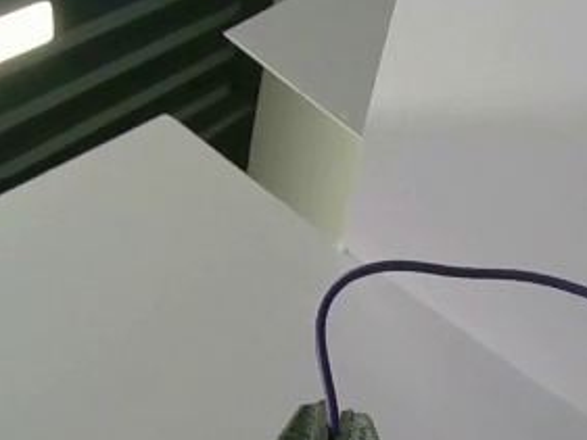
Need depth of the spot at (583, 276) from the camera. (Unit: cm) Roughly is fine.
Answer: 72 cm from the camera.
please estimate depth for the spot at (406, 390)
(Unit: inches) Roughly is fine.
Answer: Its depth is about 32 in.
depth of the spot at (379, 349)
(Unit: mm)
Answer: About 842 mm.
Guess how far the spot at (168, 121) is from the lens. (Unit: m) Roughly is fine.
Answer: Maybe 1.04 m.
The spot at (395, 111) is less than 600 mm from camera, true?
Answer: no
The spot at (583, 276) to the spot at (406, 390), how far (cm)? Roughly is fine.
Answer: Looks like 21 cm.
